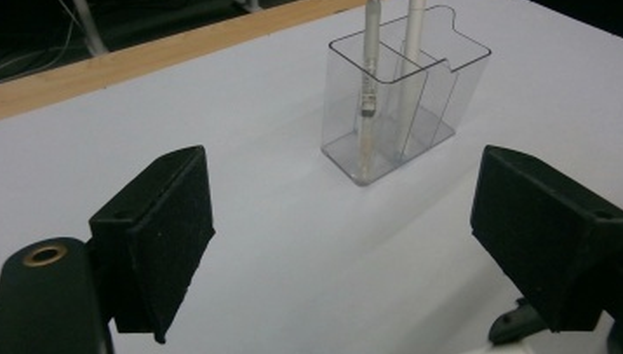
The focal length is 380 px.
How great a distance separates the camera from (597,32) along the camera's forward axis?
20.68 inches

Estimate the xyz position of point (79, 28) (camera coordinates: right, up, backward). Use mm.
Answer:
(-1025, 653, -1676)

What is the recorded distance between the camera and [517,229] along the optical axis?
0.289ft

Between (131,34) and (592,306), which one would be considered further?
(131,34)

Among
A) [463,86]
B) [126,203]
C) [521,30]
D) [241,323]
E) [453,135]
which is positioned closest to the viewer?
[126,203]

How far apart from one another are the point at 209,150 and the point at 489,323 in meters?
0.258

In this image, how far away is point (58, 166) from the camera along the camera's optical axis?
0.319 metres

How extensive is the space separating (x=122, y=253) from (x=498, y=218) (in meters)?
0.087

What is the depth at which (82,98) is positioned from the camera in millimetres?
382

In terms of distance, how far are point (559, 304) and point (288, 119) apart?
31.6 cm

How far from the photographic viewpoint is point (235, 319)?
0.236 meters

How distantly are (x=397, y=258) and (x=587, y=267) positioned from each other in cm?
20.3

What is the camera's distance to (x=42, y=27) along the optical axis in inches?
63.54

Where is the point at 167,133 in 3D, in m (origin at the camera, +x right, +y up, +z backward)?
(-0.133, 0.040, -0.352)

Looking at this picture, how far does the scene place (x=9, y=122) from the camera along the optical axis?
0.355 meters

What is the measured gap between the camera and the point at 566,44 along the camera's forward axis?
0.497 m

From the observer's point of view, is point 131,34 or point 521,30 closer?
point 521,30

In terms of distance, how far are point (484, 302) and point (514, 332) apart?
100 millimetres

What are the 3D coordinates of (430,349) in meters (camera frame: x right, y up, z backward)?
(0.073, -0.106, -0.227)

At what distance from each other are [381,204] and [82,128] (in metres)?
0.283

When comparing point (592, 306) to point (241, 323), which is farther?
point (241, 323)

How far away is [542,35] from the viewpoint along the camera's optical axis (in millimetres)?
510

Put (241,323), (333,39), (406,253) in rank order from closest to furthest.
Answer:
(241,323), (406,253), (333,39)
